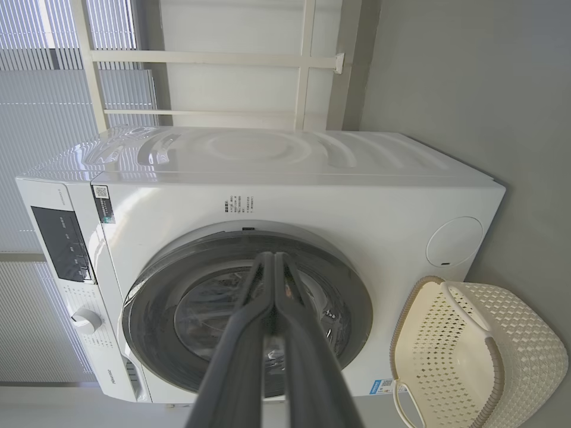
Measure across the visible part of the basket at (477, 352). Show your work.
Real size ~ 27.3 cm
Edges: (391, 352), (566, 352)
Size in pixels = 566 - 391 = 175 px
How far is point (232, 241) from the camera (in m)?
0.424
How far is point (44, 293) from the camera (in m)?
1.606
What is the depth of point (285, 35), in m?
1.095
